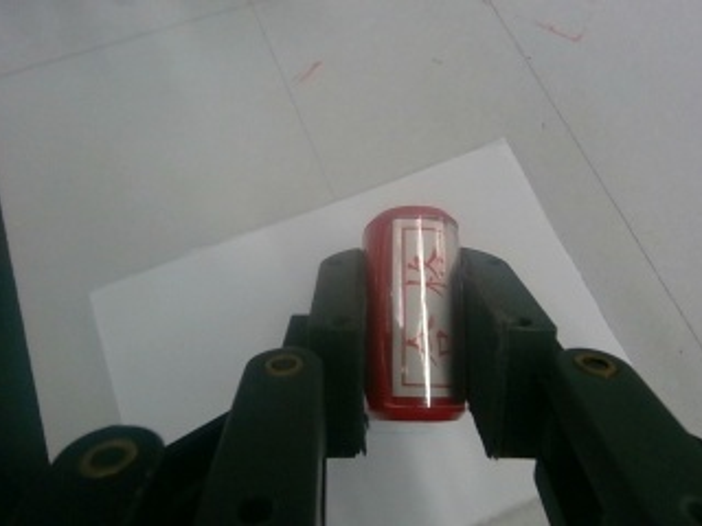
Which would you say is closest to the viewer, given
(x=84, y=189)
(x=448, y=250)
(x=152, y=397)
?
(x=448, y=250)

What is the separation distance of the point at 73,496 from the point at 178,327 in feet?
0.33

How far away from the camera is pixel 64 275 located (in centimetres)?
15.8

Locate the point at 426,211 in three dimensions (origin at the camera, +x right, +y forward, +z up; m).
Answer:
(0.017, 0.104, 0.011)

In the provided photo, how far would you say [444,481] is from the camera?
0.443 ft

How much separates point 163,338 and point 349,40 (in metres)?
0.13

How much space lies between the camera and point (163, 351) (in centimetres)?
14.9

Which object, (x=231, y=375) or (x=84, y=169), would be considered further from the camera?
(x=84, y=169)

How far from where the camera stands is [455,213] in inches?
6.39

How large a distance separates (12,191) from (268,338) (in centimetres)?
10.4

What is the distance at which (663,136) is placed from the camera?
17.3cm

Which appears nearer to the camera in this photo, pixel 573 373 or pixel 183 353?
pixel 573 373

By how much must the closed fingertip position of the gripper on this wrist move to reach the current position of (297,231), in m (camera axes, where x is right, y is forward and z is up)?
(-0.031, 0.049, 0.017)

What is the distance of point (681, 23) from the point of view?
0.19m

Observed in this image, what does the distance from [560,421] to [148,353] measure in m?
0.12

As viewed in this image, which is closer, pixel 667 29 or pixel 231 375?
pixel 231 375

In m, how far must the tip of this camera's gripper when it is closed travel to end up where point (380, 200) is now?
0.06

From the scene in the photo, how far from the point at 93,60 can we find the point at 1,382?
0.12 m

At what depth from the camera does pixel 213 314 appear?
152 mm

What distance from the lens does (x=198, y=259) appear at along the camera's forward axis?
0.519ft

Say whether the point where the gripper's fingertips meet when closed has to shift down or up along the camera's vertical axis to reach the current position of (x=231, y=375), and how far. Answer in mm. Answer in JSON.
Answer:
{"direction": "down", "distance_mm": 28}

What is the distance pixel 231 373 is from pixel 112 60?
0.13 meters

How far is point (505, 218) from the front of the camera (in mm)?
161

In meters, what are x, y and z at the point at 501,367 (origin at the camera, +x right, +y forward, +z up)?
(0.024, 0.074, -0.016)

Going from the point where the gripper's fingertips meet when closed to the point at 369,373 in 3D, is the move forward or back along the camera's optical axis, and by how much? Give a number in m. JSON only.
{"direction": "back", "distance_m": 0.020}

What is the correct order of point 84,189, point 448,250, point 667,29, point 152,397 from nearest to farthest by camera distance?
point 448,250 → point 152,397 → point 84,189 → point 667,29

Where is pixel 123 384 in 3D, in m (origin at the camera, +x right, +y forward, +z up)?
(-0.069, 0.147, -0.037)
